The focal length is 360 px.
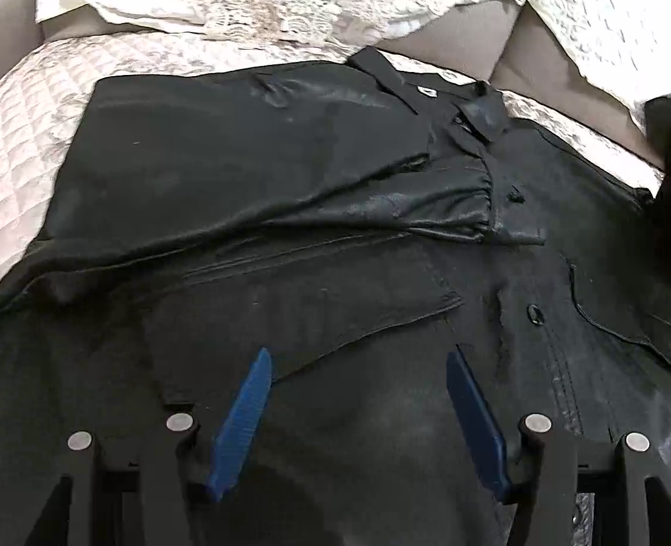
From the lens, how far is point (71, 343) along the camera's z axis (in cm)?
12.9

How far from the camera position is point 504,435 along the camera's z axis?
2.81 inches

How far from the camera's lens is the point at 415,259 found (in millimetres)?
206

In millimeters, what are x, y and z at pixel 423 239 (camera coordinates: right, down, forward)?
(54, -20, 217)

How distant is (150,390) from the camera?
5.12 inches

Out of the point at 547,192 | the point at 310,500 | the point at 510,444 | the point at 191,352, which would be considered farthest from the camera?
the point at 547,192

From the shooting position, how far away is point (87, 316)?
0.461ft

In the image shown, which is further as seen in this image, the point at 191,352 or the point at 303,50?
the point at 303,50

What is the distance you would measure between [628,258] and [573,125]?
31.0cm

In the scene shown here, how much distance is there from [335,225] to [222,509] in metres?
0.153

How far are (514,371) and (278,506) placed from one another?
13.5 centimetres

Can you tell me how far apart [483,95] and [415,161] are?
0.723ft

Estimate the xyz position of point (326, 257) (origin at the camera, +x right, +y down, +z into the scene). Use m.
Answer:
(-0.005, -0.008, 0.192)

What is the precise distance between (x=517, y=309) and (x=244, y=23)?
0.409 metres

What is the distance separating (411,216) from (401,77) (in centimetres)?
21.4

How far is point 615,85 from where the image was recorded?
38.2 centimetres

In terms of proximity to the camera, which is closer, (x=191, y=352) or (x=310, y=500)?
(x=310, y=500)

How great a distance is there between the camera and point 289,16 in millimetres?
341

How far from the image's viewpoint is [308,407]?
0.143 m

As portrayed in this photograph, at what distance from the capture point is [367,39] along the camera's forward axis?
38.6 centimetres

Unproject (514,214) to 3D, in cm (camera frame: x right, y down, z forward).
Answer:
(13.2, -4.2, 24.3)

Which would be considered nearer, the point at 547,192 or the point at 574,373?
the point at 574,373

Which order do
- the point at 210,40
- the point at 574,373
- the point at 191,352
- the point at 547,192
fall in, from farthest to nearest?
the point at 210,40, the point at 547,192, the point at 574,373, the point at 191,352
